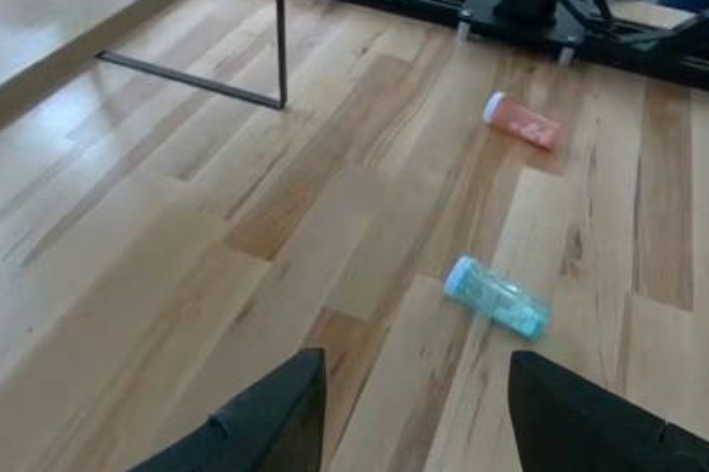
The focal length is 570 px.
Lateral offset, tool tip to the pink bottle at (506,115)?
Right 9.6 centimetres
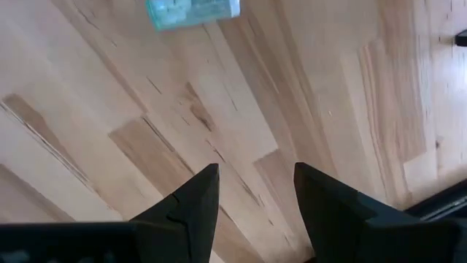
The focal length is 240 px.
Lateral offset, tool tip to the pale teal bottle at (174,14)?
Left 5.7 centimetres
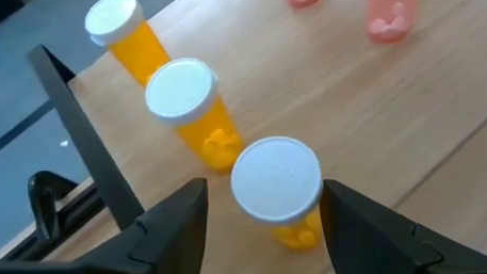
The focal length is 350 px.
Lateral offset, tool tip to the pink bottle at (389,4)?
Right 6.4 centimetres
